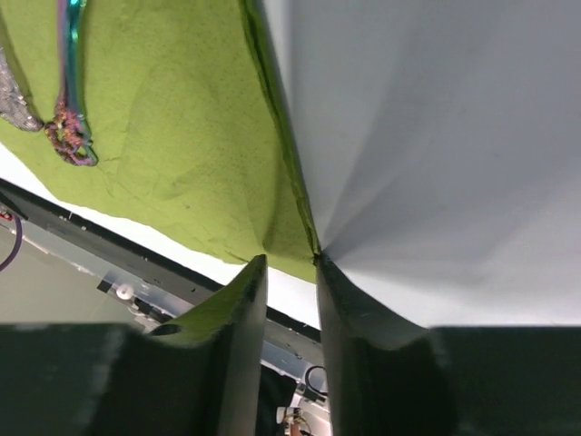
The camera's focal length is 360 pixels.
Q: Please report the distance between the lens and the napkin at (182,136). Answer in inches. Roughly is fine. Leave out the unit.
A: 4
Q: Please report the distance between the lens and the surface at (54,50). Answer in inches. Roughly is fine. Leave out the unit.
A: 4
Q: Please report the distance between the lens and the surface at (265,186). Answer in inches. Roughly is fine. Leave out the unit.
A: 4
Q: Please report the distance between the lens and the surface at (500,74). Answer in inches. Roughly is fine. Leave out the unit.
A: 2
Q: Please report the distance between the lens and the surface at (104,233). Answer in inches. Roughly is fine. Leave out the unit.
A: 13
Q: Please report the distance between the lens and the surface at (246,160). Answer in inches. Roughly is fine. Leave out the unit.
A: 4
